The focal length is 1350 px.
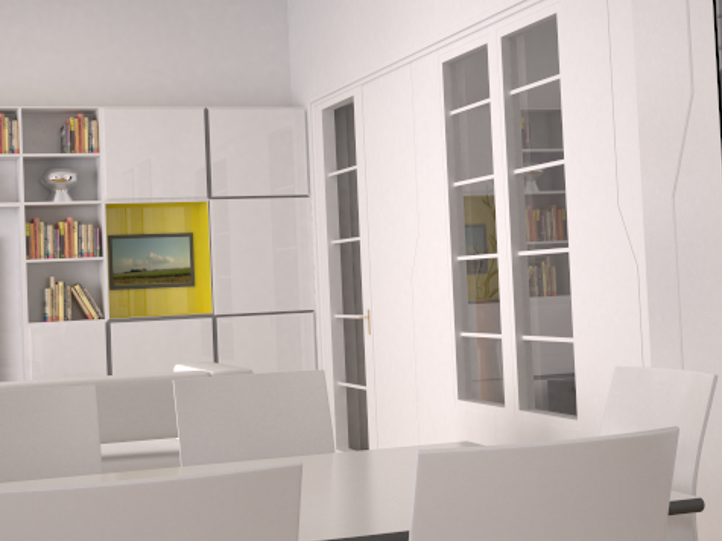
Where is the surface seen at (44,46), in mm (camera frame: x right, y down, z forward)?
(-2243, -1592, 9542)

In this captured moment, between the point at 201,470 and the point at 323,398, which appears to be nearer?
the point at 201,470

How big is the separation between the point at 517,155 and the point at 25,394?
3.32 m

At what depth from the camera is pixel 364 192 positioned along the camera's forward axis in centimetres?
862

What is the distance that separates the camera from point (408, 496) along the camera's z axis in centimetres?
296

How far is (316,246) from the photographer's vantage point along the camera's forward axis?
376 inches

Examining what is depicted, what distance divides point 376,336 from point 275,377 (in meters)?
4.37

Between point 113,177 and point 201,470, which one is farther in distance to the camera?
point 113,177

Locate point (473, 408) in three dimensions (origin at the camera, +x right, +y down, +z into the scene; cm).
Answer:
(59, 72, 713)

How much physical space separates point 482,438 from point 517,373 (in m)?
0.58

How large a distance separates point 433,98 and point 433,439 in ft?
6.34

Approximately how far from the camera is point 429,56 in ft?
24.6

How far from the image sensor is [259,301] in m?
9.60

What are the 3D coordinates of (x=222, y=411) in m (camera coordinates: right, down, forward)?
(-0.42, 0.42, 4.09)

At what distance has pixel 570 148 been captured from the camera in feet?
19.6

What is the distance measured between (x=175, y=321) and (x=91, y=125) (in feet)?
4.84

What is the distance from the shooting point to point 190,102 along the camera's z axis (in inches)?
389

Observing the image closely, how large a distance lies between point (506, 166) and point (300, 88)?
11.7ft

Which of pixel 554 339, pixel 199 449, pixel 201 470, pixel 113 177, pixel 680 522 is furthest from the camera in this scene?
pixel 113 177

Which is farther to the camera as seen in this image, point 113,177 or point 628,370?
point 113,177

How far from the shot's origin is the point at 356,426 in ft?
31.5

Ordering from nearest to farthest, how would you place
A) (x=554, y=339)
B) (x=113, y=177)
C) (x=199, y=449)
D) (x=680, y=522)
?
(x=680, y=522)
(x=199, y=449)
(x=554, y=339)
(x=113, y=177)

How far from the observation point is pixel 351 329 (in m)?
9.60
